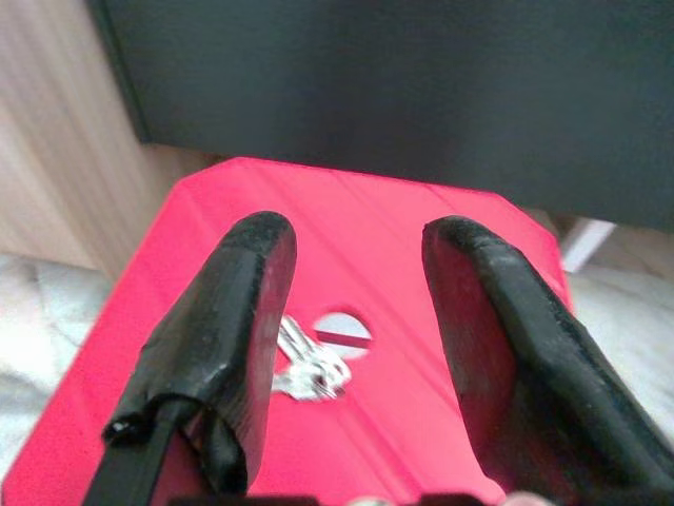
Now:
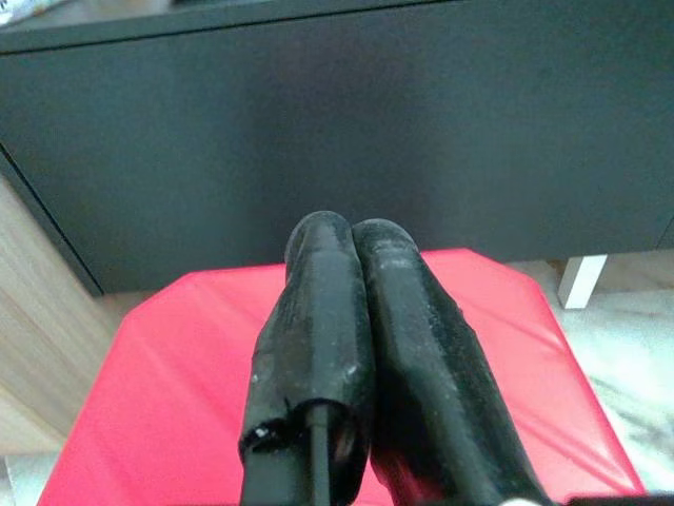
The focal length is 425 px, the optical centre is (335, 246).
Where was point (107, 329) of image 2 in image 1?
[144, 172]
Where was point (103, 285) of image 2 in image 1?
[153, 132]
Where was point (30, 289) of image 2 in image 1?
[89, 113]
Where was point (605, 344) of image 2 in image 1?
[579, 307]
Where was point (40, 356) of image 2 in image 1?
[88, 177]
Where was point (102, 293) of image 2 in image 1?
[150, 140]
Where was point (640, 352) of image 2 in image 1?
[608, 321]
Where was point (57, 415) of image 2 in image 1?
[93, 233]
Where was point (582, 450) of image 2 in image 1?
hidden
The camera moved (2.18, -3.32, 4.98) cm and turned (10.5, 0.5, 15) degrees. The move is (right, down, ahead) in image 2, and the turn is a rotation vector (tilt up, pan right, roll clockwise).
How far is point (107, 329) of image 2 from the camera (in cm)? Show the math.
Same point in image 1: (144, 172)
Lens distortion: small
Without the rotation = (144, 172) rotated by (-10.5, -0.5, -15) degrees = (138, 302)
Parallax in x = 138 - 107 = 31 px
Pixels from centre = 138 - 335 = -197 px
Depth = (focal length * move right - pixels from centre * move ahead) / parallax = (425 * 2.18 - (-197) * 4.98) / 31 = (926.5 - (-981.06)) / 31 = 1907.56 / 31 = 61.5 cm
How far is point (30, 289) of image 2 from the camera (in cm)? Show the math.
Same point in image 1: (89, 113)
Lens distortion: small
Without the rotation = (89, 113) rotated by (-10.5, -0.5, -15) degrees = (75, 260)
Parallax in x = 75 - 30 = 45 px
Pixels from centre = 75 - 335 = -260 px
Depth = (focal length * move right - pixels from centre * move ahead) / parallax = (425 * 2.18 - (-260) * 4.98) / 45 = (926.5 - (-1294.8)) / 45 = 2221.3 / 45 = 49.4 cm
